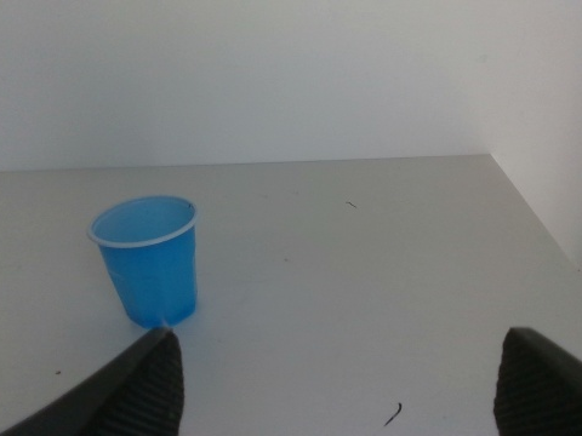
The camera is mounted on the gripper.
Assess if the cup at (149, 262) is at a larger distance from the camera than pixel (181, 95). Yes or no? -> no
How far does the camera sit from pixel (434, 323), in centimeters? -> approx. 37.1cm
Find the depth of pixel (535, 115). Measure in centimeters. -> approx. 60.8cm
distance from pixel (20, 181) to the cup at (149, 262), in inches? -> approx. 14.6in
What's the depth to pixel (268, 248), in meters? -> approx. 0.474m
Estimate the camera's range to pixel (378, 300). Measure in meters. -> approx. 0.399m
